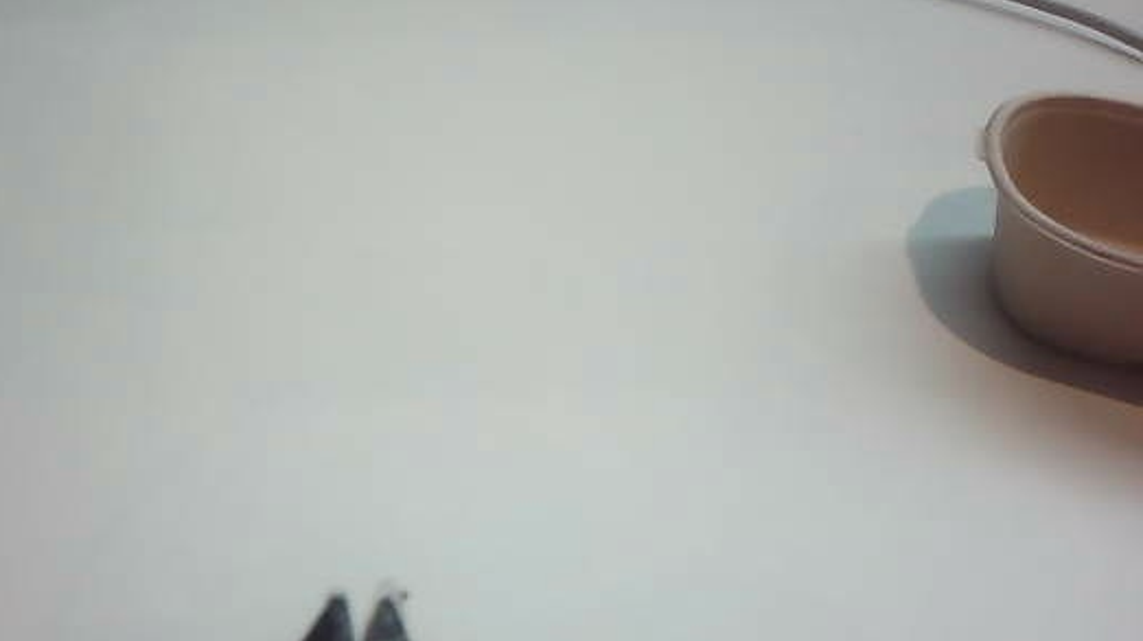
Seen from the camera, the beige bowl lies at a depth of 35.9 centimeters.
